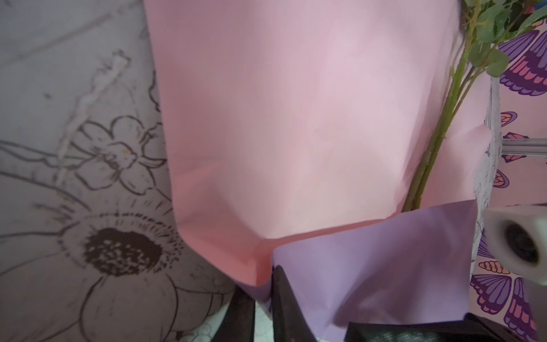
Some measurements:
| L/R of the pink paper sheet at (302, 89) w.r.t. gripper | right |
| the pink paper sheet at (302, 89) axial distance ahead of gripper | 32 millimetres |
